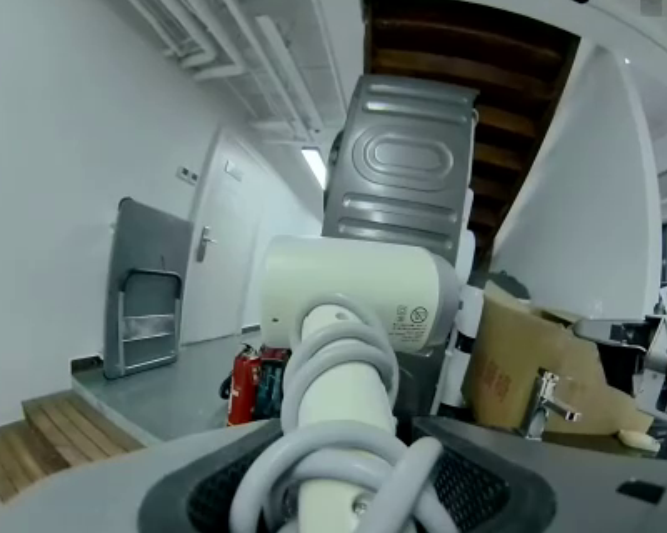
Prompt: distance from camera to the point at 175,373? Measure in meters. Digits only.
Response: 1.603

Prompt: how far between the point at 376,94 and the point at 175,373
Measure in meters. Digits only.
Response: 2.101

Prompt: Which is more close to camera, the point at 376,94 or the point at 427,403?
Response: point at 427,403

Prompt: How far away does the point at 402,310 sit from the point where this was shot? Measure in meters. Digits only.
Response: 0.124

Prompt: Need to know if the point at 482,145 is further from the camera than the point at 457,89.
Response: yes

